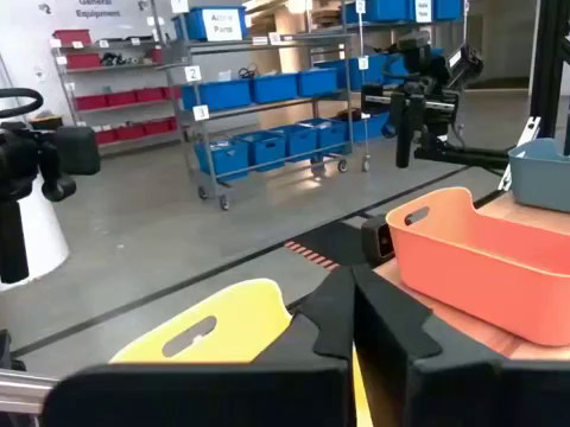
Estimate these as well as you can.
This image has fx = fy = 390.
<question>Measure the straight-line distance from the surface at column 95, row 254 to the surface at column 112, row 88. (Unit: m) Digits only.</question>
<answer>2.69</answer>
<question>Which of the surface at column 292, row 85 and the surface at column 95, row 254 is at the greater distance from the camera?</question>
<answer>surface at column 292, row 85</answer>
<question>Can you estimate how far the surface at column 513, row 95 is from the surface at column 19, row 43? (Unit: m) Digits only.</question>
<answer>5.90</answer>
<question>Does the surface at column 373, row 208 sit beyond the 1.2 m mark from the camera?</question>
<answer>Yes.</answer>
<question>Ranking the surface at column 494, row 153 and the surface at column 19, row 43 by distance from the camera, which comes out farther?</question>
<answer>surface at column 19, row 43</answer>
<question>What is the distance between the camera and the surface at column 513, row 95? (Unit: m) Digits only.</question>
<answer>5.03</answer>
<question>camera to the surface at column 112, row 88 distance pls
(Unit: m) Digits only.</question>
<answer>4.52</answer>
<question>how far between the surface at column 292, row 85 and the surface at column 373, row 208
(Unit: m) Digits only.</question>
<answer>1.39</answer>
